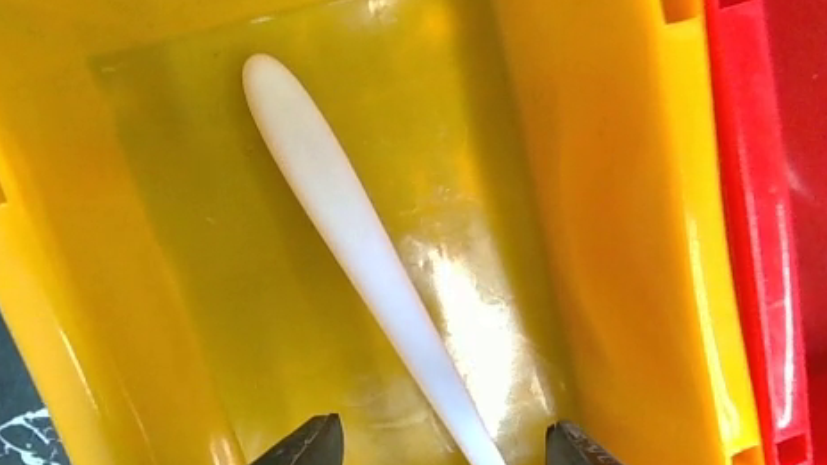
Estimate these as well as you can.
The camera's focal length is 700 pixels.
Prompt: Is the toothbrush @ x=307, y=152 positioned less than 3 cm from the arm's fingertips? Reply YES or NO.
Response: NO

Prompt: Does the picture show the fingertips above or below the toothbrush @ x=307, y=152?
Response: below

